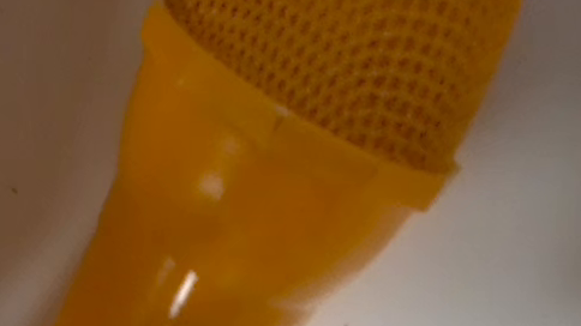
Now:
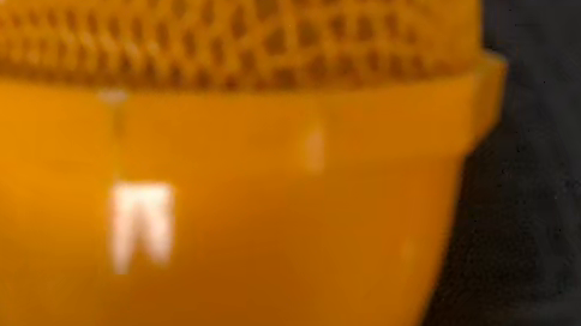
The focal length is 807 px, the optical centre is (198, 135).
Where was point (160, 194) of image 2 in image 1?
moved
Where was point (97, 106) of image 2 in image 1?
moved
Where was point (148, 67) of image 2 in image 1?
moved
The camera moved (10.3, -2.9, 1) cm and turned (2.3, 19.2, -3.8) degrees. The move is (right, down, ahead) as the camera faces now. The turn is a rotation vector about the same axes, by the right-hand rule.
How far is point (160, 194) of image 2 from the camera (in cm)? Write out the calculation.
Match in image 1: it moved, so can't triangulate
Depth ≈ 5.8 cm
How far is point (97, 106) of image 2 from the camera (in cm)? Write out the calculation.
Match in image 1: it moved, so can't triangulate
Depth ≈ 5.7 cm
